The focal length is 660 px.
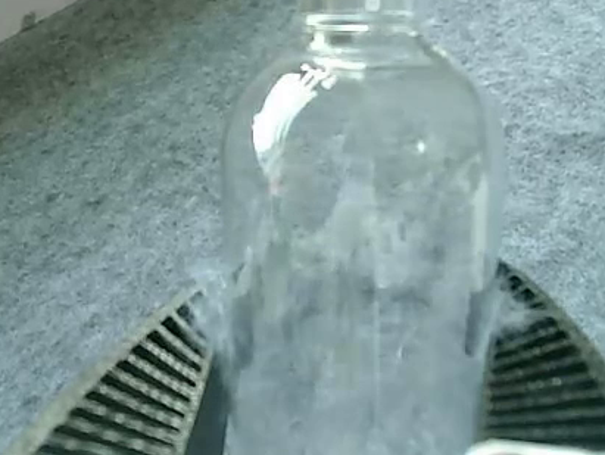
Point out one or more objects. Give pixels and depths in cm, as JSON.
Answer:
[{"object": "bottle", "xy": [356, 267], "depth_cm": 10.0}]

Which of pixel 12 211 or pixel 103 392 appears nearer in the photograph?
pixel 103 392

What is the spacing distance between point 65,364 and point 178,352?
16.6 cm

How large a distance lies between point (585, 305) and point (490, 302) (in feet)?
0.465

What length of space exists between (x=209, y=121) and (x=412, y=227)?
0.261m

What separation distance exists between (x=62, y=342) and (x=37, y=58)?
0.236m

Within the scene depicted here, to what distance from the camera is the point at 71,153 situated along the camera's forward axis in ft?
1.143

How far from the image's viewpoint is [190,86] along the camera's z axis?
0.372 metres

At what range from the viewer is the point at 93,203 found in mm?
318

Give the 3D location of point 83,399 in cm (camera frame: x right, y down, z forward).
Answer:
(-3.1, 2.5, 9.7)

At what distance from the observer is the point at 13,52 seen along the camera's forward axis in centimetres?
43.5

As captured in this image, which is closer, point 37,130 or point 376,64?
point 376,64

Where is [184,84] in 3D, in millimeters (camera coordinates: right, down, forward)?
(-68, -82, 374)

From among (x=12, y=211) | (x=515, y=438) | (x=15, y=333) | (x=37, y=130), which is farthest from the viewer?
(x=37, y=130)

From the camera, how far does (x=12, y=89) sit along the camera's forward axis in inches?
15.90

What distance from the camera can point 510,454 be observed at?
0.267 feet

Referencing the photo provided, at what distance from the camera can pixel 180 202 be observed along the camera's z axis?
30.7 centimetres

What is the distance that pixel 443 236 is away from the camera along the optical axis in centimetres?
10.2
